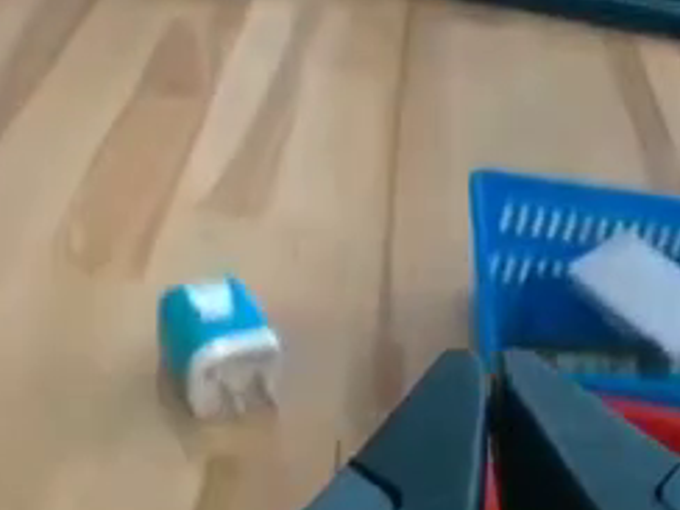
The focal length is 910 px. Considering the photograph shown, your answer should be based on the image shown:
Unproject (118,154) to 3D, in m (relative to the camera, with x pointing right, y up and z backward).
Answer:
(-0.105, 0.048, -0.447)

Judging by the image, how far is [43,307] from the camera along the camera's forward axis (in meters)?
0.366

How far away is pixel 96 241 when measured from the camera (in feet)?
1.310

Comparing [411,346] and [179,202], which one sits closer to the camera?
[411,346]

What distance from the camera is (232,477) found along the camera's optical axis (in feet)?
1.041

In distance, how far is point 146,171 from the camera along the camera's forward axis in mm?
440

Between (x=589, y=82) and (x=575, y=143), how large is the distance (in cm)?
8.1

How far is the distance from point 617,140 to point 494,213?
0.182 metres

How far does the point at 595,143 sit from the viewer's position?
51.9 cm

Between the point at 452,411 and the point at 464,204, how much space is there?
0.376 m

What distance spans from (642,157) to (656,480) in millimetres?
474

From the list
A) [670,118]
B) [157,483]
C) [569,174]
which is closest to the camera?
[157,483]

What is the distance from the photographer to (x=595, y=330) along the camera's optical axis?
0.368 metres

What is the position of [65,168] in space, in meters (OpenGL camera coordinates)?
(-0.126, 0.040, -0.433)

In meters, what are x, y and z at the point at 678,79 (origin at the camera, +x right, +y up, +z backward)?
(0.231, 0.120, -0.600)

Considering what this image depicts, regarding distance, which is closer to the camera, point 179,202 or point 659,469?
point 659,469

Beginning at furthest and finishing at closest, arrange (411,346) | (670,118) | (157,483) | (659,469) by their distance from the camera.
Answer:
(670,118)
(411,346)
(157,483)
(659,469)

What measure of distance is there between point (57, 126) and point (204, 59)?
105 mm

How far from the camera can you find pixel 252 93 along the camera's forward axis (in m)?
0.506

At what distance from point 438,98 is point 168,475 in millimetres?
296

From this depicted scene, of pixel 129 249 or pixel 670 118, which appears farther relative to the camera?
pixel 670 118

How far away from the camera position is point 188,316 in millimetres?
328

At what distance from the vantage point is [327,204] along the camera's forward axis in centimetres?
44.1
